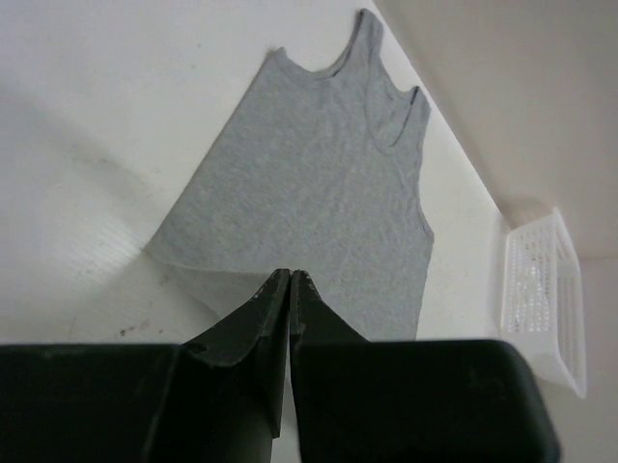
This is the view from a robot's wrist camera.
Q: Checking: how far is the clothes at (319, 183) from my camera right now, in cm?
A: 42.6 centimetres, roughly.
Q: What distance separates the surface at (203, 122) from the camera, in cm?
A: The depth is 32.9 centimetres.
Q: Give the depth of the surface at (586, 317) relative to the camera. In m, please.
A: 0.872 metres or so.
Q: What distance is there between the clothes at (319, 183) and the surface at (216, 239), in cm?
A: 15.2 centimetres
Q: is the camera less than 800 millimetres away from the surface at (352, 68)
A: yes
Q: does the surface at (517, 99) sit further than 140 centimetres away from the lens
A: no
